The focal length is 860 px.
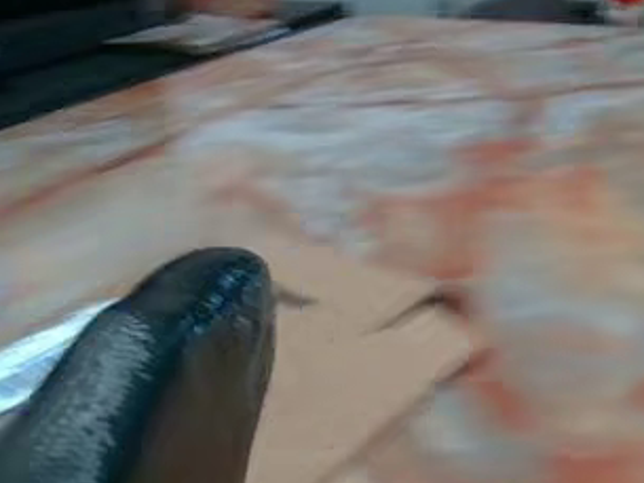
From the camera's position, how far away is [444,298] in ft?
1.153

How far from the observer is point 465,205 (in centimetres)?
43.7

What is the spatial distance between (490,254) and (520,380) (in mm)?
101

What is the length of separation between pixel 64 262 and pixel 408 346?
197mm

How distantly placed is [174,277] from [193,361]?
0.014 meters

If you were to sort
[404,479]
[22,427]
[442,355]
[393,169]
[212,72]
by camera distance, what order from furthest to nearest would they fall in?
[212,72], [393,169], [442,355], [404,479], [22,427]

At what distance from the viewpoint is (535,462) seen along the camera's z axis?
25.2cm

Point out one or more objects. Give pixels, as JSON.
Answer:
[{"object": "cardboard", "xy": [290, 380]}]

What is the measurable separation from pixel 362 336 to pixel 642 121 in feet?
1.061

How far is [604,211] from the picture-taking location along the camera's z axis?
41.5 centimetres

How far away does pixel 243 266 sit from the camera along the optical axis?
0.309ft

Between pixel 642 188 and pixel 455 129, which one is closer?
pixel 642 188

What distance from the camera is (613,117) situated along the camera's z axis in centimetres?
55.3

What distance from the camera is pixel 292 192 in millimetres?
476

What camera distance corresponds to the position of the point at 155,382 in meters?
0.068

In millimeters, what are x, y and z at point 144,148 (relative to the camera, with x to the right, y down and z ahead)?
(-113, -60, 582)

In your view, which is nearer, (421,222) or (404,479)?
(404,479)

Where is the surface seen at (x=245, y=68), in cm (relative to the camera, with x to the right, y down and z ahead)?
(-6.6, -15.5, 80.0)
